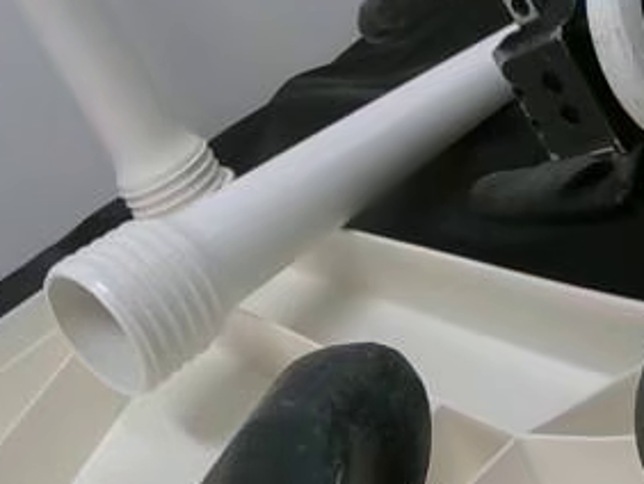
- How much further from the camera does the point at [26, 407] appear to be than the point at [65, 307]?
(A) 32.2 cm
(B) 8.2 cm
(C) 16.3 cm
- (B) 8.2 cm
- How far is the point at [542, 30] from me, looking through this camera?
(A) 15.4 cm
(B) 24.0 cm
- (B) 24.0 cm
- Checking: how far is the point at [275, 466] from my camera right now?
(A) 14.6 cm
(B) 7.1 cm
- (B) 7.1 cm
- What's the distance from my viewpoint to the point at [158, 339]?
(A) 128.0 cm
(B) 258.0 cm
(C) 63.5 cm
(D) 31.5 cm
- (D) 31.5 cm
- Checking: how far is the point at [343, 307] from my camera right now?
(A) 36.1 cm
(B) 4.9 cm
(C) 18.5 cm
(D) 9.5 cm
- (A) 36.1 cm
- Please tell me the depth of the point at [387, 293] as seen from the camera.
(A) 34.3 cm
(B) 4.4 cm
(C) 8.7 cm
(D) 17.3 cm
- (A) 34.3 cm
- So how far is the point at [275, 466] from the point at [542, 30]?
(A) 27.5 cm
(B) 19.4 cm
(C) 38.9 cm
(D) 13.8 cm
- (B) 19.4 cm
